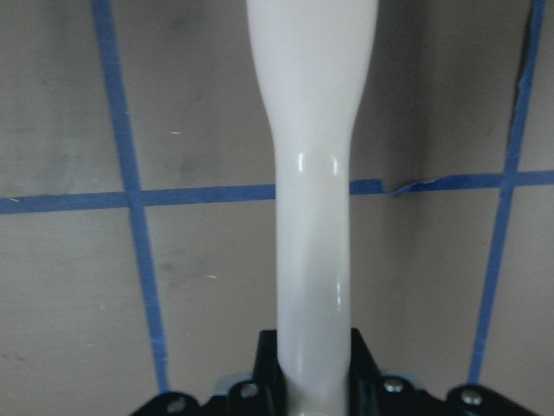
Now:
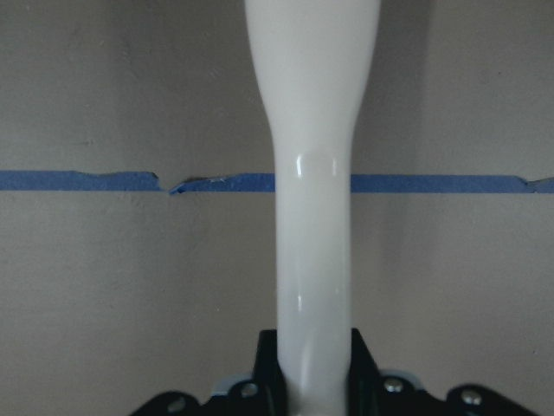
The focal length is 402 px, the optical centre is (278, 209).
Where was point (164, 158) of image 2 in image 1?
[393, 167]
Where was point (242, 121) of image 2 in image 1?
[454, 135]
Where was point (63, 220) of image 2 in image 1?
hidden
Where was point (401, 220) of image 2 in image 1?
out of view
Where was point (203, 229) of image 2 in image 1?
[414, 221]
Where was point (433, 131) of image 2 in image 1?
out of view
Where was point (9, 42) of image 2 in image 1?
hidden
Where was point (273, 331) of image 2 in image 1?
on the gripper
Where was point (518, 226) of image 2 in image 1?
out of view
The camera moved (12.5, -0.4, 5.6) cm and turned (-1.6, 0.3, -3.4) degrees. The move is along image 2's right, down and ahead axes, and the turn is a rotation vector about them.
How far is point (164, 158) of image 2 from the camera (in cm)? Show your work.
Match in image 1: (393, 167)
Lens distortion: small
Without the rotation = (393, 167) rotated by (1.6, -0.3, 3.4) degrees = (394, 163)
Parallax in x = 394 − 164 = 230 px
Pixels from centre = 394 − 278 = 116 px
Depth = (focal length × move right − pixels from centre × move ahead) ÷ parallax = (402 × 12.5 − 116 × 5.6) ÷ 230 = (5025 − 649.6) ÷ 230 = 4375.4 ÷ 230 = 19.0 cm
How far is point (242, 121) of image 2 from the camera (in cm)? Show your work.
Match in image 1: (454, 135)
Lens distortion: small
Without the rotation = (454, 135) rotated by (1.6, -0.3, 3.4) degrees = (457, 134)
Parallax in x = 457 − 242 = 215 px
Pixels from centre = 457 − 278 = 179 px
Depth = (focal length × move right − pixels from centre × move ahead) ÷ parallax = (402 × 12.5 − 179 × 5.6) ÷ 215 = (5025 − 1002.4) ÷ 215 = 4022.6 ÷ 215 = 18.7 cm
